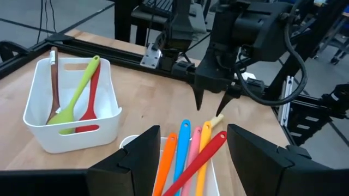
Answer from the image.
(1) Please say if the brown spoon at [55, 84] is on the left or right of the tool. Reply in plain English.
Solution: Left, judging by the image.
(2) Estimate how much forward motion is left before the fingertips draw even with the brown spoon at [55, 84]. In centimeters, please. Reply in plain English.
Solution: 24cm forward.
